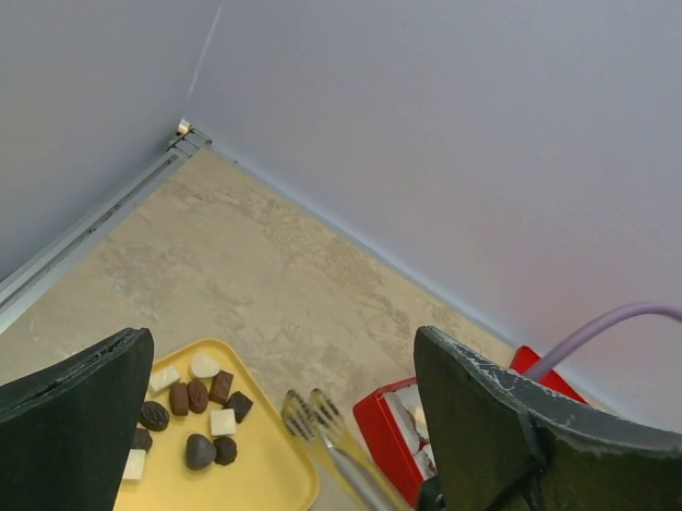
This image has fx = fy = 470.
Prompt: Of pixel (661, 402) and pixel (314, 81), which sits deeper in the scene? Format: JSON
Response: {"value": "pixel (661, 402)"}

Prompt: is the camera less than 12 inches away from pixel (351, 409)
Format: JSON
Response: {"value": false}

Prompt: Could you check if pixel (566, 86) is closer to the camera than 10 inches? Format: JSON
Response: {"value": false}

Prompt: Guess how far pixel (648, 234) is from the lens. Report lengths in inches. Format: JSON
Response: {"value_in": 28.1}

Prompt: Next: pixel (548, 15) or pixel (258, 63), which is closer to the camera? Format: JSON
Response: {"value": "pixel (548, 15)"}

